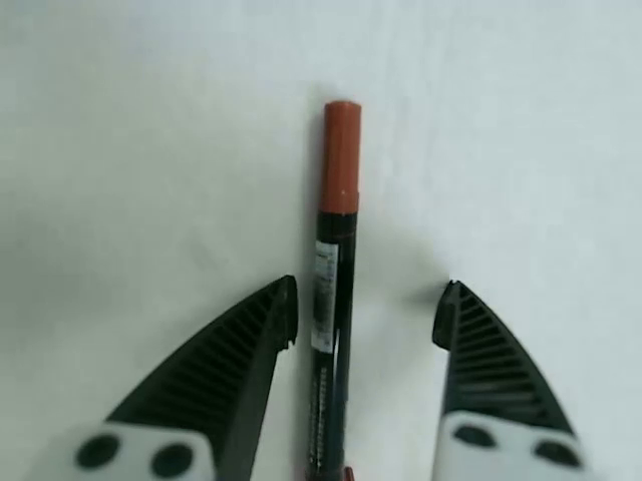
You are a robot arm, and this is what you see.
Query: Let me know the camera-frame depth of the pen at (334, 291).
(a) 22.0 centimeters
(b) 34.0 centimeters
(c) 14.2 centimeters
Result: c
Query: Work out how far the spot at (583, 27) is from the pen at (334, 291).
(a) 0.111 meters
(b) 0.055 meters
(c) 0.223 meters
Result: a
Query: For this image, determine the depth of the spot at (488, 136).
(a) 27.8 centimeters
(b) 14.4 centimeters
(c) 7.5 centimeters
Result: b
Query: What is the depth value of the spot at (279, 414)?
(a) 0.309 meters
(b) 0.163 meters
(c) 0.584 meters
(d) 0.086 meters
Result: b
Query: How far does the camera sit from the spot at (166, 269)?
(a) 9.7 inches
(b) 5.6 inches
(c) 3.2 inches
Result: b
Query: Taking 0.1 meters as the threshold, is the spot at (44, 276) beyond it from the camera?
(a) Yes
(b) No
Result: a
